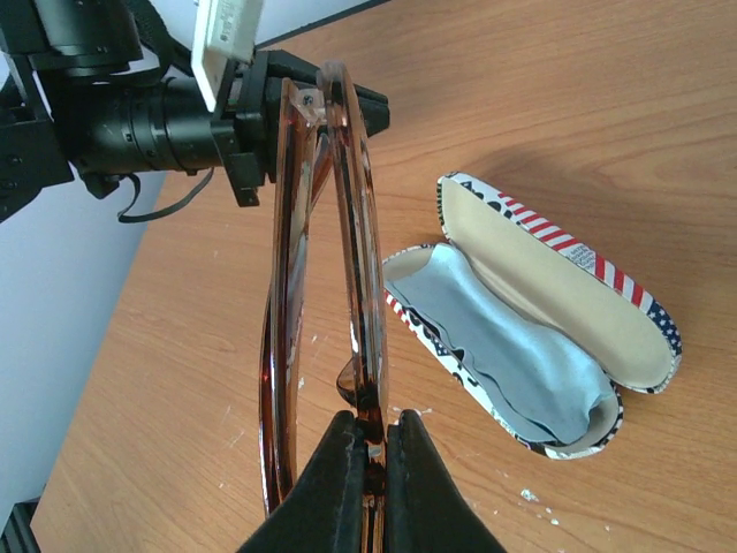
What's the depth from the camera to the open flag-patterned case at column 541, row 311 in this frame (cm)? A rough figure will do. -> 25
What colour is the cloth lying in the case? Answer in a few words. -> Light blue
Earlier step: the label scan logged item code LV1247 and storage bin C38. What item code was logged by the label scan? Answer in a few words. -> LV1247
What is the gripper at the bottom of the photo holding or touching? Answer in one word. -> Glasses
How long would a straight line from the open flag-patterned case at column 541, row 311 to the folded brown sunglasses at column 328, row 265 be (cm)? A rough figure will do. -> 19
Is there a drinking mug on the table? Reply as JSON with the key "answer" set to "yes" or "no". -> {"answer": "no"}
